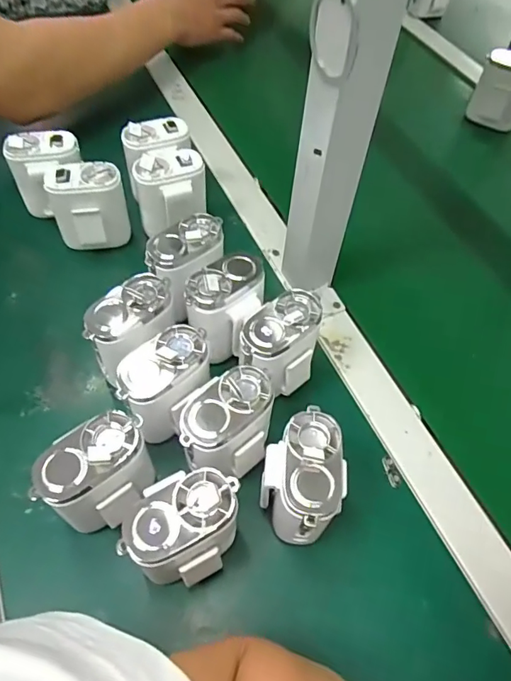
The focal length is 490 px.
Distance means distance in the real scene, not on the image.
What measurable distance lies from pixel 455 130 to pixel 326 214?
0.429 meters

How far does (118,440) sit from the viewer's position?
312 mm

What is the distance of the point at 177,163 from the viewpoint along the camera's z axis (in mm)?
466

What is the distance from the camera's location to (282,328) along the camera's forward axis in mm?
360

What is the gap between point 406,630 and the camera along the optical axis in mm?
329

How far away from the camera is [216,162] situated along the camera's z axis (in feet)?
1.919

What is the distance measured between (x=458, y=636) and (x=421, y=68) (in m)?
0.763

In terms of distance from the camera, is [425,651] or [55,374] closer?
[425,651]

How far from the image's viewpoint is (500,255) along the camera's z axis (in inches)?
19.80

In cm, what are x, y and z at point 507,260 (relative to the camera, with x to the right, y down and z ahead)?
(25.6, -8.1, 49.9)

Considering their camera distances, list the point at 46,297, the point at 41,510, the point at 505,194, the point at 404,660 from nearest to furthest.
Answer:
1. the point at 404,660
2. the point at 41,510
3. the point at 46,297
4. the point at 505,194

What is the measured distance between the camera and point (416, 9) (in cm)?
83.6

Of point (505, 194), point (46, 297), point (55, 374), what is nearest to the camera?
point (55, 374)

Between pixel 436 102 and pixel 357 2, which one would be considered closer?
pixel 357 2

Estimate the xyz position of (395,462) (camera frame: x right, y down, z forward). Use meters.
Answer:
(0.111, 0.097, 0.390)

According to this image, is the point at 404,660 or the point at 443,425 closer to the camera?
the point at 404,660

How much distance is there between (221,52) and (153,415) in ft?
2.111

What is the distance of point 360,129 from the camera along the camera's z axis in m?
0.345

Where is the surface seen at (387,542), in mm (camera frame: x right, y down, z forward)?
(96, 147, 356)

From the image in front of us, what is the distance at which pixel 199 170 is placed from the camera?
1.521 ft

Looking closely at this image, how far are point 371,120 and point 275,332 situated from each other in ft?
0.535

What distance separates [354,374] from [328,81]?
23.4 centimetres
